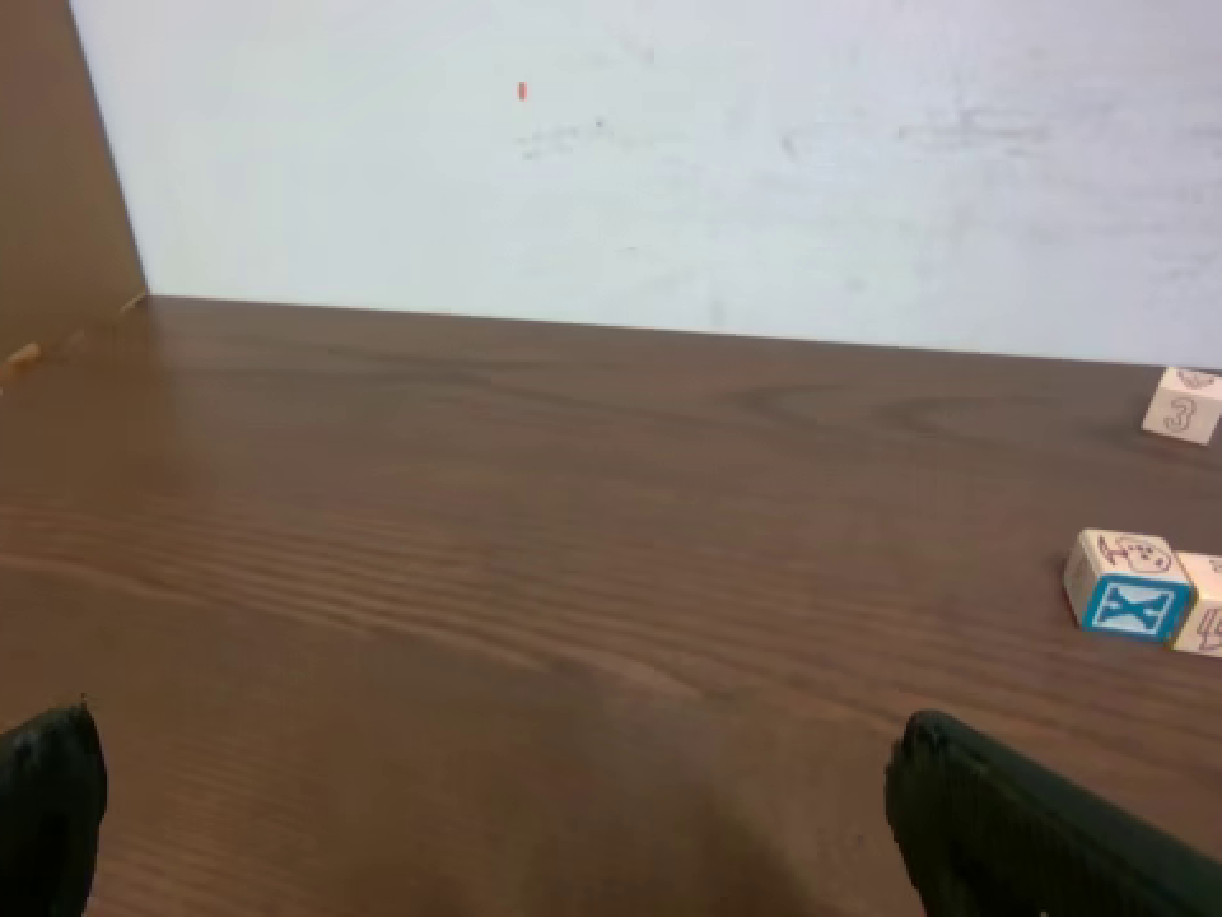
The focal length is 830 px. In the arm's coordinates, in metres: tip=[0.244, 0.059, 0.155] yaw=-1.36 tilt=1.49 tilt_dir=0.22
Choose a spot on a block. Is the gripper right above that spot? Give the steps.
Block: at (1129, 587)
Spot straight below the gripper: below the image
Gap right in the image ≈ 0.240 m
Gap up in the image ≈ 0.184 m
Image right, in the arm's axes = (cos(yaw), sin(yaw)) = (cos(-1.36), sin(-1.36)) = (0.209, -0.978)
Image up, in the arm's axes = (-sin(yaw), cos(yaw)) = (0.978, 0.209)
Move = gap right × image right + gap up × image up = 0.240 × (0.209, -0.978) + 0.184 × (0.978, 0.209) = (0.230, -0.196) m
Target = tip + move = (0.244, 0.059) + (0.230, -0.196) = (0.474, -0.137) m
Distance to move = √(0.230² + (-0.196)²) = 0.302 m
Lined up (within 0.02 m)? 0.302 ≥ 0.02, so no
